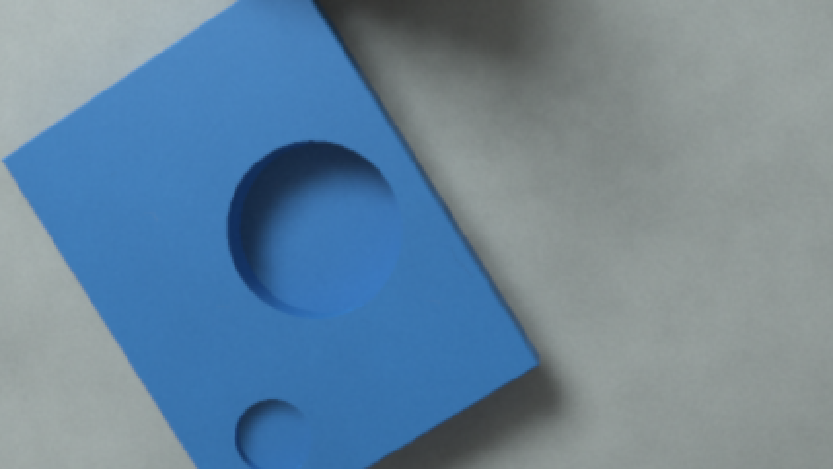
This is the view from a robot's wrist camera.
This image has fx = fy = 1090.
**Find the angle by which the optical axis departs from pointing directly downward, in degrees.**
7°

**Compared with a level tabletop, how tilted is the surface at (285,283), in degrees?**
0°

